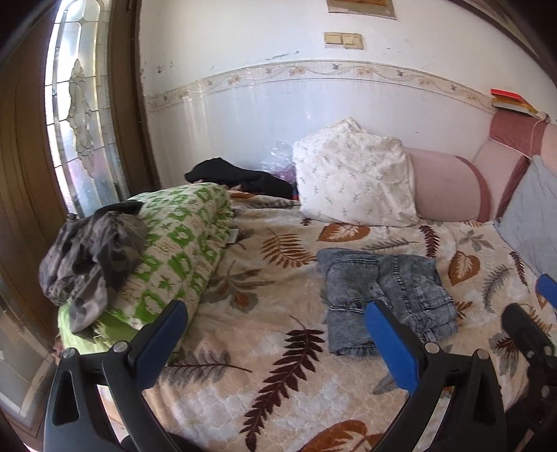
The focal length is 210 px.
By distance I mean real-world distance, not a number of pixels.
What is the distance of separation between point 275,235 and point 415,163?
0.56 metres

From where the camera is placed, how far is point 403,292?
0.31 metres

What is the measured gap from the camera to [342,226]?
1.946 ft

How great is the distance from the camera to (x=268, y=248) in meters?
0.52

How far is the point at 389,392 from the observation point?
20.8 centimetres

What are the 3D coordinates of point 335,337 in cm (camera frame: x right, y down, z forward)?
(8.3, 13.5, 26.4)

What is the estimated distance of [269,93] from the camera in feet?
2.57

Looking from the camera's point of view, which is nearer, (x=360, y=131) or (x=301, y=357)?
(x=301, y=357)

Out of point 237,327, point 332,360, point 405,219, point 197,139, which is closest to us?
point 332,360

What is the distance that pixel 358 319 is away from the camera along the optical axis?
0.882ft

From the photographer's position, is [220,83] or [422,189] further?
[220,83]

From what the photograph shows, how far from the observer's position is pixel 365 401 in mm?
205

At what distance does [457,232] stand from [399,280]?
1.447ft

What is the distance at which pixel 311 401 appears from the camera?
0.718ft

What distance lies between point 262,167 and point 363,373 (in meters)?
0.84

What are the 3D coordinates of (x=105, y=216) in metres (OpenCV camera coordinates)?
(-0.262, -0.036, 0.254)

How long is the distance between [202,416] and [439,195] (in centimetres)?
86.8

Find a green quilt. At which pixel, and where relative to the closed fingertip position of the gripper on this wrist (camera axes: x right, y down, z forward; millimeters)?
[174,250], offset (-149, -18, 164)
